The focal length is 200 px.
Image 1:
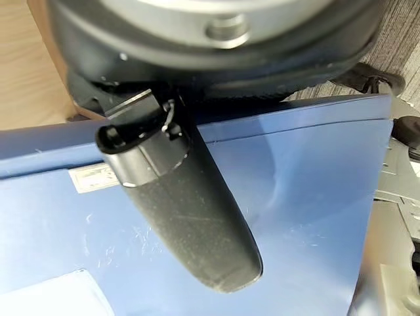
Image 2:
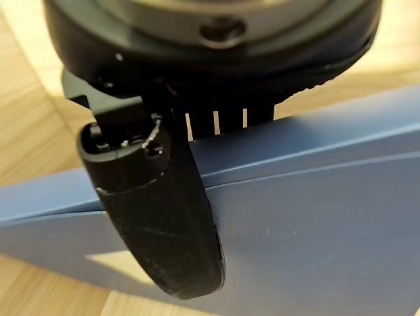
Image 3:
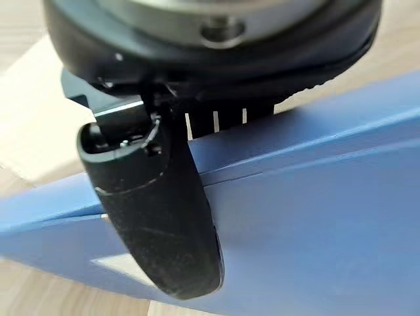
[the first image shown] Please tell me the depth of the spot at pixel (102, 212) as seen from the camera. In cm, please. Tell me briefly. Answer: 10.6 centimetres.
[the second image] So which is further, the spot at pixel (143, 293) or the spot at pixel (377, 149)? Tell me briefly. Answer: The farther one is the spot at pixel (143, 293).
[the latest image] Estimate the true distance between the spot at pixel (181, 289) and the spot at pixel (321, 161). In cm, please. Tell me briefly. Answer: It's about 7.9 centimetres.
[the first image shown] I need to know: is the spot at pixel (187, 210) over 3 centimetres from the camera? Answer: Yes
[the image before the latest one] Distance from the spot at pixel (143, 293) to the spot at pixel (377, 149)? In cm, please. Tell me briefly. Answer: It comes to 19.0 centimetres.
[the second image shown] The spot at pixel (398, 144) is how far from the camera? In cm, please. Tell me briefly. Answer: It's roughly 6.3 centimetres from the lens.
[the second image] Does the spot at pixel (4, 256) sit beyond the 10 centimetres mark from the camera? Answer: Yes
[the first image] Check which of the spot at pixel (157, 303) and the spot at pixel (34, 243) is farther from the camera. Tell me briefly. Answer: It's the spot at pixel (157, 303).
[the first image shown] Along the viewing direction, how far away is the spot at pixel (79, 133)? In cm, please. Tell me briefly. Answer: Looks like 9.5 centimetres.
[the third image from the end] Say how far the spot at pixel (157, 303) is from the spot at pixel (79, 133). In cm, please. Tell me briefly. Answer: That's roughly 13.3 centimetres.
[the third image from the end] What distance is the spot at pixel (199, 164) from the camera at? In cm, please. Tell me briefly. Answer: Maybe 6.6 centimetres.
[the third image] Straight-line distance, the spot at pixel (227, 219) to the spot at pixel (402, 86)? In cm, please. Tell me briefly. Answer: Roughly 8.0 centimetres in a straight line.
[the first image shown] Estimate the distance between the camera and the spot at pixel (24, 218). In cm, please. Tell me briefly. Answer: I'd estimate 10.1 centimetres.
